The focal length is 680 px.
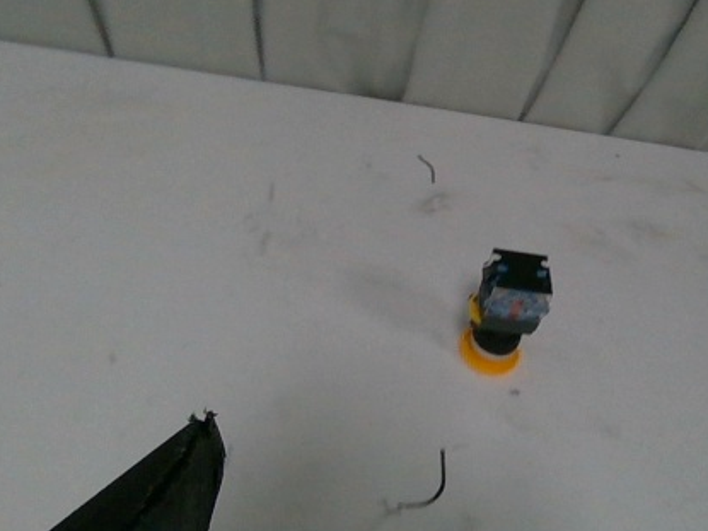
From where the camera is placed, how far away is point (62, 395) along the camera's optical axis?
1.221 feet

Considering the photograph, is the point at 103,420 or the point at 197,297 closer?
the point at 103,420

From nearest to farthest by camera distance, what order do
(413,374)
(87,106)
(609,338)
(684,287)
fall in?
(413,374), (609,338), (684,287), (87,106)

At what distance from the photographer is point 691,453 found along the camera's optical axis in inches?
15.11

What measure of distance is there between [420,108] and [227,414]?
337mm

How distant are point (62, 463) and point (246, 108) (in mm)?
321

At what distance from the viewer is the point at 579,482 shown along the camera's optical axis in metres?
0.364

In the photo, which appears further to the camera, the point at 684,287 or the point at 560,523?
the point at 684,287

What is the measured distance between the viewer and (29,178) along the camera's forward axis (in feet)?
1.592

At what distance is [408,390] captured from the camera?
0.395 m

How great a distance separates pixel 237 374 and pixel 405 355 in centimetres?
9.9

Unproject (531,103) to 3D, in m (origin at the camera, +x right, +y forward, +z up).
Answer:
(0.155, 0.584, 0.141)

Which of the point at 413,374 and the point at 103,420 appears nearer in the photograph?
the point at 103,420

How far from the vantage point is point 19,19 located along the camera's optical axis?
21.96 inches

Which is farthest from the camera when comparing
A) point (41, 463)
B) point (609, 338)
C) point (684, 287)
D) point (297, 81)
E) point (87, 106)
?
point (297, 81)

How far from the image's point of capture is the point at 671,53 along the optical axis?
0.518 m

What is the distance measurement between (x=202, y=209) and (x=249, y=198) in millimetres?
34

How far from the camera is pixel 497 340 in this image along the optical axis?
0.390 m

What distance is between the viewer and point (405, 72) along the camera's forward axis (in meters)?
0.574

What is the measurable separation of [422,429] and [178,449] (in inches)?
11.88

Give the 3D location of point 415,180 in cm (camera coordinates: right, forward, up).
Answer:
(4.9, 53.1, 6.6)

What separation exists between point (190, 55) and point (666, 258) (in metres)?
0.414

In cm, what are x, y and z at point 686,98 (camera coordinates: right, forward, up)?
(28.3, 55.3, 14.3)
